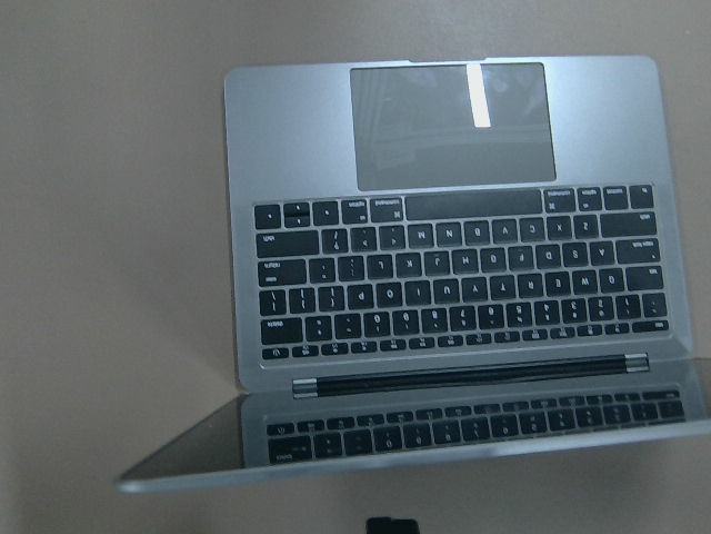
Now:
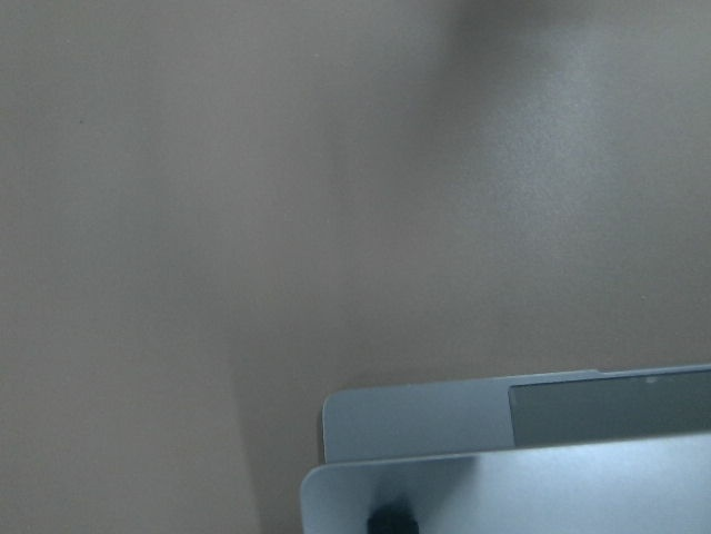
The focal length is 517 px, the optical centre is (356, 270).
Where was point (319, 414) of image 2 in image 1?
[223, 91]
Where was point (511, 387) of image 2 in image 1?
[351, 69]
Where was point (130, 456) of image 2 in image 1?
[87, 116]
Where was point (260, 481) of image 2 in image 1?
[181, 133]
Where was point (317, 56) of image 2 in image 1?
out of view
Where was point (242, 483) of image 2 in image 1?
[168, 134]
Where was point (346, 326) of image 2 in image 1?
[243, 35]
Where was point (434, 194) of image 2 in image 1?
out of view
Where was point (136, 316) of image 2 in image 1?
[88, 22]
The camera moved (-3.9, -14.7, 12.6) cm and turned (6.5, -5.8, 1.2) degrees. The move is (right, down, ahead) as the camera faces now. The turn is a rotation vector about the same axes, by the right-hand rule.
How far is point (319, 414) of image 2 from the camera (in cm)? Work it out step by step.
Same point in image 1: (223, 91)
Lens distortion: small
With the camera's turn undone = (223, 91) rotated by (-6.5, 5.8, -1.2) degrees = (278, 160)
Shift in y = 160 − 414 = -254 px
Pixels from centre = 160 − 270 = -110 px
Depth = (focal length × move down − pixels from centre × move ahead) / shift = (517 × (-14.7) − (-110) × 12.6) / (-254) = (-7599.9 − (-1386)) / (-254) = -6213.9 / (-254) = 24.5 cm
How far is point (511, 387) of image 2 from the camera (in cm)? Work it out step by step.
Same point in image 1: (351, 69)
Lens distortion: small
With the camera's turn undone = (351, 69) rotated by (-6.5, 5.8, -1.2) degrees = (399, 133)
Shift in y = 133 − 387 = -254 px
Pixels from centre = 133 − 270 = -137 px
Depth = (focal length × move down − pixels from centre × move ahead) / shift = (517 × (-14.7) − (-137) × 12.6) / (-254) = (-7599.9 − (-1726.2)) / (-254) = -5873.7 / (-254) = 23.1 cm
